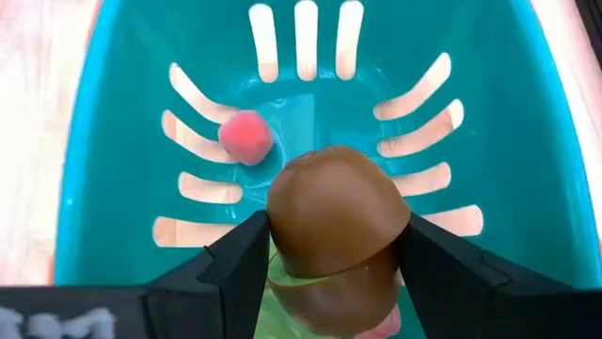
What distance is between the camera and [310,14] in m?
0.178

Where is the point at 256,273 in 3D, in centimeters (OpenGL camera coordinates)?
(-1.2, -2.8, -8.2)

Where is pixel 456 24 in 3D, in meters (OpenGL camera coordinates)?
(0.073, 0.070, -0.143)

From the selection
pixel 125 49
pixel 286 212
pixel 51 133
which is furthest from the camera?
pixel 51 133

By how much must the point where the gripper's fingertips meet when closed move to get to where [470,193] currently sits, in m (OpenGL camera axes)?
(0.069, 0.008, -0.033)

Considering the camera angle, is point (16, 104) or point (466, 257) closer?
point (466, 257)

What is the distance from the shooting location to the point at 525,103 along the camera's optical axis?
112mm

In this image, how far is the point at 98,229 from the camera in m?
0.099

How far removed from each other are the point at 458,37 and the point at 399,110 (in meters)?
0.060

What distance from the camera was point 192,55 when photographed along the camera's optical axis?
0.164 m

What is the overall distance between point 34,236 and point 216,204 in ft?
0.392

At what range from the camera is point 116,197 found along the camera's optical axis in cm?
11.0

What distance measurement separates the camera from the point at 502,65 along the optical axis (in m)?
0.121

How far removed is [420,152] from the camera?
18.1 centimetres

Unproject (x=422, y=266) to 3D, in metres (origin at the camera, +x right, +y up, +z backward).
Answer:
(0.033, -0.026, -0.083)

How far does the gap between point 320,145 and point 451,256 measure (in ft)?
0.454

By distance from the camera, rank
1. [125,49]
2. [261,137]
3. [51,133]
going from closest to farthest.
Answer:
[125,49]
[261,137]
[51,133]

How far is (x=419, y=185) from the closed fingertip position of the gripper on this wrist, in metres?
0.094

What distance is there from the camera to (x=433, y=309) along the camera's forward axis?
3.09 inches

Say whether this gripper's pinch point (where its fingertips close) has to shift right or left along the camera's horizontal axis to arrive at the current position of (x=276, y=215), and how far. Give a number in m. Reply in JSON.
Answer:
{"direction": "left", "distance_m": 0.019}

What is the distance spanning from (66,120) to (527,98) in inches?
10.53

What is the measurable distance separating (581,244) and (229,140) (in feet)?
0.525

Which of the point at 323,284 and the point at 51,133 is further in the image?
the point at 51,133

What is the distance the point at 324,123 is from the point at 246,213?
0.256ft

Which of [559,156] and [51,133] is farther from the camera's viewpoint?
[51,133]

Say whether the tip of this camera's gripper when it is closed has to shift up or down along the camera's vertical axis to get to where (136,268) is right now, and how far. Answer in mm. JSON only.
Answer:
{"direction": "down", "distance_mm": 19}

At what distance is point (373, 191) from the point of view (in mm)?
91
